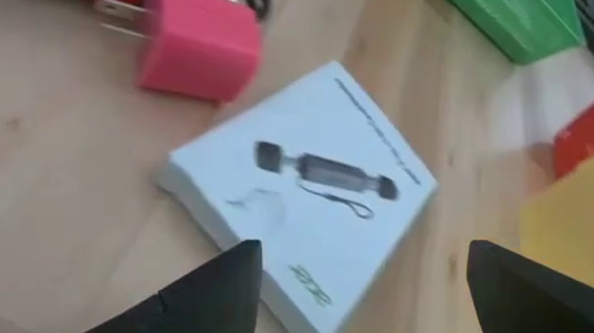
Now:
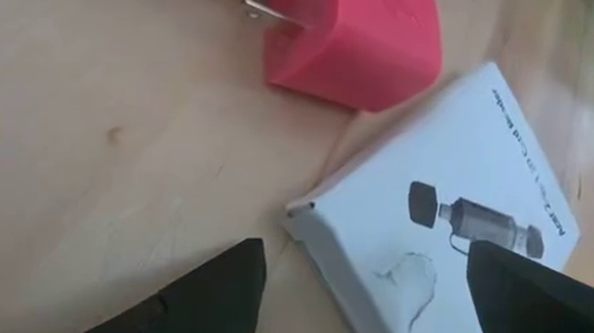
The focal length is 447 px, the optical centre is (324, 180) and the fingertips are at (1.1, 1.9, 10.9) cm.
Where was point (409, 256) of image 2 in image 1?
[259, 192]
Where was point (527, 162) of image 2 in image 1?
[374, 130]
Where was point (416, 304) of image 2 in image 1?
[267, 224]
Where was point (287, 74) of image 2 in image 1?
[145, 76]
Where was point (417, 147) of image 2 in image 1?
[263, 118]
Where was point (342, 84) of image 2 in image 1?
[190, 80]
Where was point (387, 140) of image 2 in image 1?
[236, 115]
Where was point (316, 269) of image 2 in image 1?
[185, 210]
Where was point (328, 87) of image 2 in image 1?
[182, 85]
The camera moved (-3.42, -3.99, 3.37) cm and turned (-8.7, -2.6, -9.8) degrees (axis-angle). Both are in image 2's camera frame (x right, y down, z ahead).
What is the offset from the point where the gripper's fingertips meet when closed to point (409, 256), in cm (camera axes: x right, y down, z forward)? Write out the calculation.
In image 1: (259, 192)
Lens distortion: small
Corrected for the turn = (259, 192) rotated by (8.7, 2.6, 9.8) degrees = (284, 115)
Disparity in y = 115 - 256 = -141 px
Pixels from centre = 115 - 180 = -65 px
Depth = (focal length * move down - pixels from centre * move ahead) / disparity = (447 * (-3.99) - (-65) * 3.37) / (-141) = (-1783.53 - (-219.05)) / (-141) = -1564.48 / (-141) = 11.1 cm
Right of the camera = (x - centre x) * depth / focal length = (409 - 324) * 11.1 / 447 = 2.1 cm
Down from the camera = (y - centre y) * depth / focal length = (256 - 180) * 11.1 / 447 = 1.9 cm
Offset = (right, down, depth) - fingertips = (2.1, 1.9, 11.1) - (1.1, 1.9, 10.9) = (1.0, 0.0, 0.2) cm
Between the fingers? yes
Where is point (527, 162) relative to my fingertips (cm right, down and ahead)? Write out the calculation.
In image 1: (374, 130)
Lens distortion: small
Corrected for the turn = (374, 130) rotated by (8.7, 2.6, 9.8) degrees = (410, 71)
Disparity in x = 410 - 527 = -117 px
Pixels from centre = 410 - 324 = 86 px
Depth = (focal length * move right - pixels from centre * move ahead) / disparity = (447 * (-3.42) - 86 * 3.37) / (-117) = (-1528.74 - 289.82) / (-117) = -1818.56 / (-117) = 15.5 cm
Right of the camera = (x - centre x) * depth / focal length = (527 - 324) * 15.5 / 447 = 7.0 cm
Down from the camera = (y - centre y) * depth / focal length = (162 - 180) * 15.5 / 447 = -0.6 cm
Offset = (right, down, depth) - fingertips = (7.0, -0.6, 15.5) - (1.1, 1.9, 10.9) = (5.9, -2.5, 4.6) cm
Between the fingers? no
